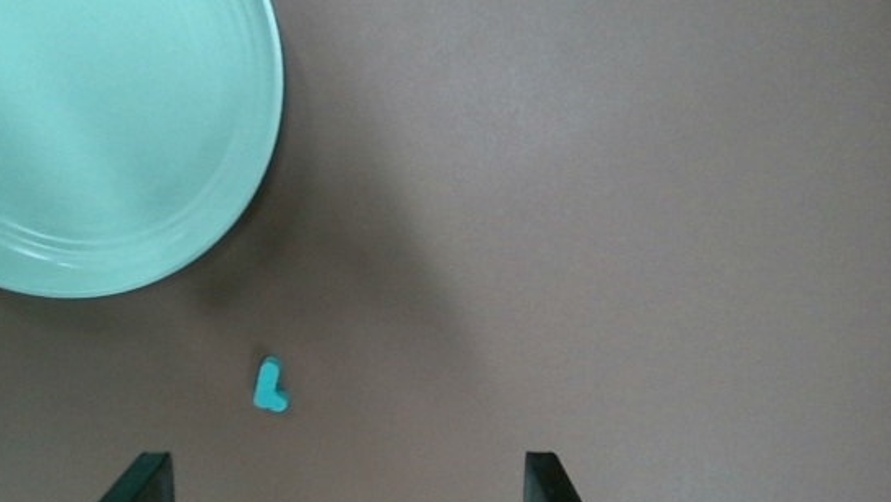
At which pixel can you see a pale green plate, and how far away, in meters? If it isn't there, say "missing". (58,59), 0.29 m
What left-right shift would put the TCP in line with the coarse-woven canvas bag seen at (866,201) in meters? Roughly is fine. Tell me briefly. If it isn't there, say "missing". missing
